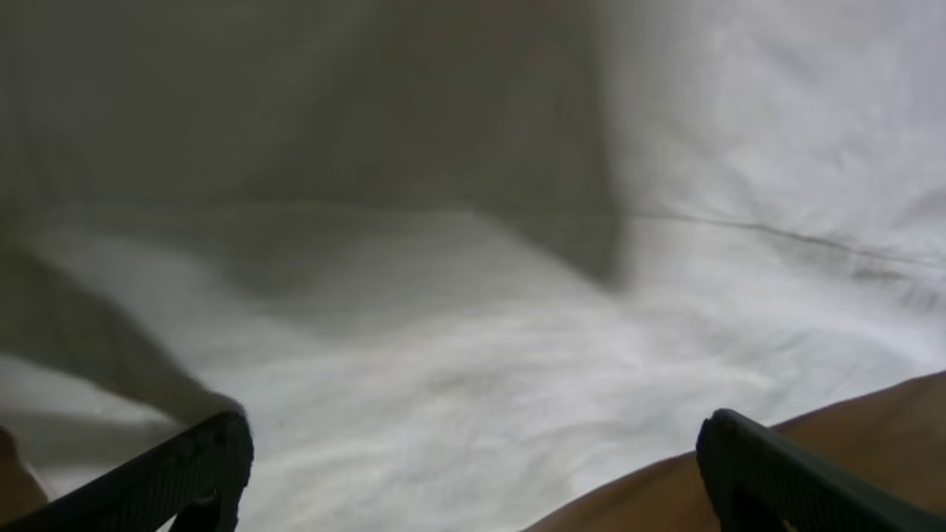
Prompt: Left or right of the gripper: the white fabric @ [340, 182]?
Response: Left.

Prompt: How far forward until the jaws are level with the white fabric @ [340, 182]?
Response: Still 0.015 m.

